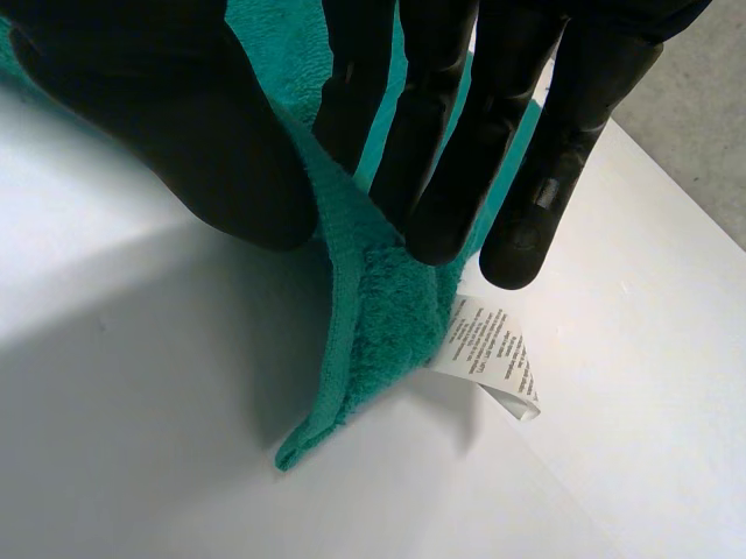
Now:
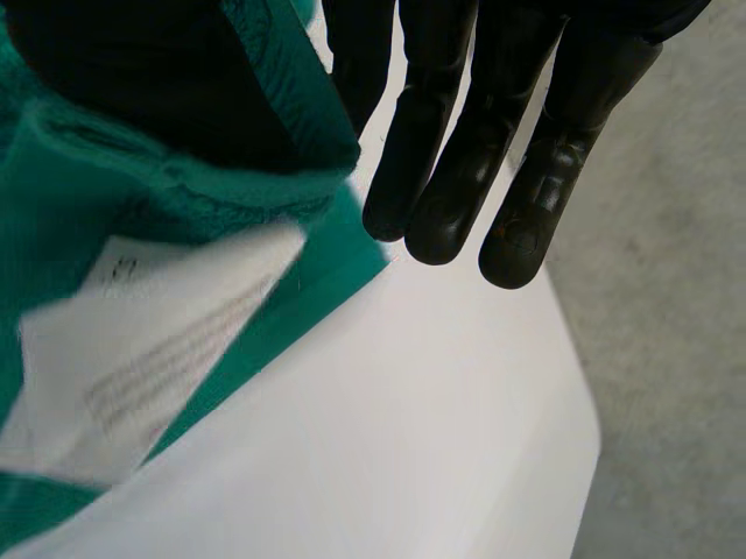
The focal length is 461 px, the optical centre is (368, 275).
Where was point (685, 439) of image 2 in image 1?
out of view
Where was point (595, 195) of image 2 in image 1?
[714, 101]
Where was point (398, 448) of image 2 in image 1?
[667, 389]
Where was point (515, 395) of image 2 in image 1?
[732, 319]
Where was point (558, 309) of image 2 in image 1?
[720, 229]
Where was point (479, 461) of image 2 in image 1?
[740, 388]
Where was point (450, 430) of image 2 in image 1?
[698, 363]
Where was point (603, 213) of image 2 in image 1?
[731, 115]
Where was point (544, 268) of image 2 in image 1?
[686, 195]
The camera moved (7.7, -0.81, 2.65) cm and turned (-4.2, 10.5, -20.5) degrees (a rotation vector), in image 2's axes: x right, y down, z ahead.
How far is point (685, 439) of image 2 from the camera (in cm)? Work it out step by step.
Match in image 1: out of view, so can't triangulate
Depth by eye ≈ 57.5 cm
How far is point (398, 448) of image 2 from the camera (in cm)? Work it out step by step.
Match in image 1: (667, 389)
Lens distortion: small
With the camera's turn undone = (667, 389) rotated by (4.2, -10.5, 20.5) degrees = (510, 419)
Shift in x = 510 - 398 = 112 px
Pixels from centre = 510 - 368 = 142 px
Depth = (focal length · move right - pixels from centre · move ahead) / shift = (461 · 7.7 - 142 · 2.65) / 112 = (3549.7 - 376.3) / 112 = 3173.4 / 112 = 28.3 cm
